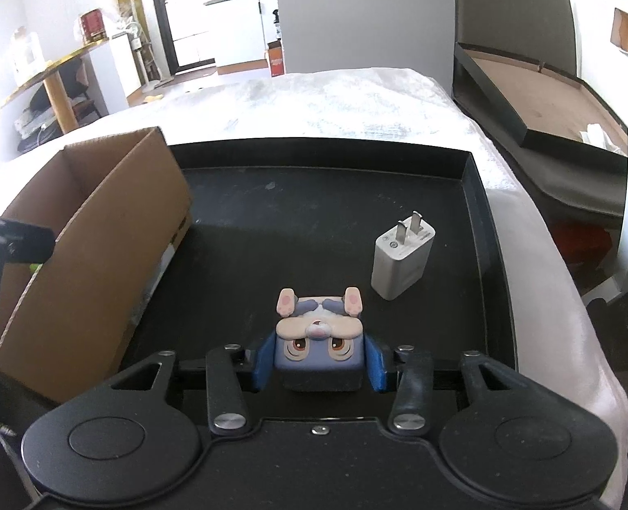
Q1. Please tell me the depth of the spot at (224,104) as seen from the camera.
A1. Roughly 0.488 meters.

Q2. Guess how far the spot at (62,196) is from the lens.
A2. 0.224 meters or so.

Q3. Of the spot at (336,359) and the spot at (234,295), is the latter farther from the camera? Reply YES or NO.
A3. YES.

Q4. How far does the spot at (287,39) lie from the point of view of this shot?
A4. 1.190 meters or so.

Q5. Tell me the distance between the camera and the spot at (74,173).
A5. Roughly 0.230 meters.

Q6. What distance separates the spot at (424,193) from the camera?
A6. Around 0.253 meters.

